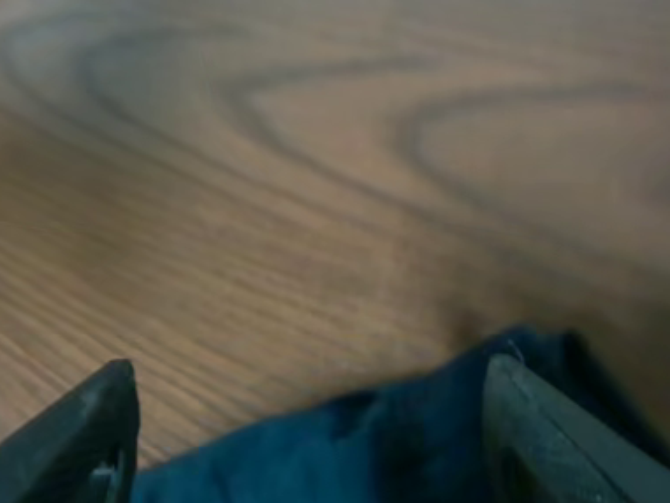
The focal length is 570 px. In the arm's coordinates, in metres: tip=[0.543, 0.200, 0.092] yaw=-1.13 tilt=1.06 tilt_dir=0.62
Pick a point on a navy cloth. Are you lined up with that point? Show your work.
Navy cloth: pixel (371, 456)
Spot straight below the gripper: (382, 470)
Offset right in the picture: about -0.003 m
Offset up in the picture: about 0.004 m
Picture right, in the arm's axes = (cos(yaw), sin(yaw)) = (cos(-1.13), sin(-1.13)) = (0.427, -0.904)
Picture up, in the arm's axes = (-sin(yaw), cos(yaw)) = (0.904, 0.427)
Move = offset right * picture right + offset up * picture up = -0.003 * (0.427, -0.904) + 0.004 * (0.904, 0.427) = (0.002, 0.004) m
Target = tip + move = (0.543, 0.200) + (0.002, 0.004) = (0.545, 0.204) m
Length of the move = sqrt(0.002^2 + 0.004^2) = 0.004 m
Lined up (within 0.02 m)? 0.004 < 0.02, so yes
